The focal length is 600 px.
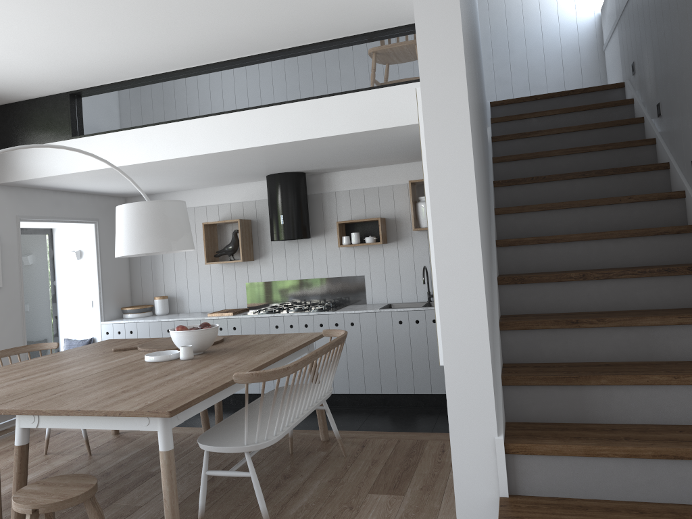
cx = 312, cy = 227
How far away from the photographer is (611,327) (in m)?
2.61

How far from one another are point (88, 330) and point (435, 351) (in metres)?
3.76

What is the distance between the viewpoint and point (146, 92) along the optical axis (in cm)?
489

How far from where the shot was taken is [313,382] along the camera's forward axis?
3.30 meters

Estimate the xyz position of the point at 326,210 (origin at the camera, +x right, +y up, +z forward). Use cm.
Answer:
(16, 18, 629)

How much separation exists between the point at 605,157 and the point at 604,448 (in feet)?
7.62

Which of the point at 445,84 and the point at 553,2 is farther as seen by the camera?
the point at 553,2

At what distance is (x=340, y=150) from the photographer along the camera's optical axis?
4945 millimetres

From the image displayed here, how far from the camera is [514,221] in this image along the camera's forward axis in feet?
11.6

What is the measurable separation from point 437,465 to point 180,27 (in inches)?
125

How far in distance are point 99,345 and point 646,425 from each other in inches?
144

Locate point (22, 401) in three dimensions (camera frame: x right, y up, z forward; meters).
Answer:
(-1.33, -0.80, 2.76)

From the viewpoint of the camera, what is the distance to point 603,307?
9.42ft

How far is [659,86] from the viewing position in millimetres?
3656

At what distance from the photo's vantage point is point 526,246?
3.25 meters

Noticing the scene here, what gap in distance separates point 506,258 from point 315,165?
277 centimetres

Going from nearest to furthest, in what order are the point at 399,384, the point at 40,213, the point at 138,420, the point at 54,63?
the point at 138,420 → the point at 54,63 → the point at 399,384 → the point at 40,213

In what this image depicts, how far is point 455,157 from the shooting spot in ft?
7.48

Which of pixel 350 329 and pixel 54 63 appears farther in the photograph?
pixel 350 329

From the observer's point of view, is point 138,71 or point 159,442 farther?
point 138,71

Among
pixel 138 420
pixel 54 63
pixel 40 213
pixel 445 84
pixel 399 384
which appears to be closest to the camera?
pixel 445 84

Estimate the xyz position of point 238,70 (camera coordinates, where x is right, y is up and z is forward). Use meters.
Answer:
(-0.57, 1.22, 4.62)

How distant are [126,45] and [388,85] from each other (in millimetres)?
1831
